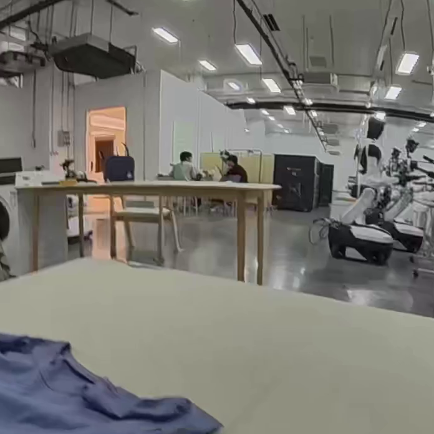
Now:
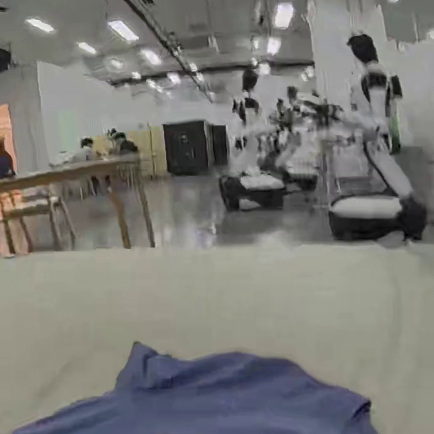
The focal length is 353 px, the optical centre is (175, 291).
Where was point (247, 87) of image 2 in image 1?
[372, 134]
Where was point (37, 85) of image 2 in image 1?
[158, 94]
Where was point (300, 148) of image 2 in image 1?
[410, 205]
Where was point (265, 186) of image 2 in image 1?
[374, 239]
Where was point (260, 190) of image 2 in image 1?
[369, 243]
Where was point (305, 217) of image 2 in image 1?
[408, 279]
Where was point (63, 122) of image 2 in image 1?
[178, 135]
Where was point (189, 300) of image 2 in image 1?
[347, 362]
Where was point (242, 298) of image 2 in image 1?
[399, 371]
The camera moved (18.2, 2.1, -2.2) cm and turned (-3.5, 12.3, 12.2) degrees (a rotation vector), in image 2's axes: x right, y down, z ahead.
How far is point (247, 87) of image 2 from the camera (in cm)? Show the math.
Match in image 1: (372, 134)
Lens distortion: too large to triangulate
Depth ≈ 332.7 cm
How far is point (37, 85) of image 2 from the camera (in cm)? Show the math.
Match in image 1: (158, 94)
Lens distortion: too large to triangulate
Depth ≈ 596.7 cm
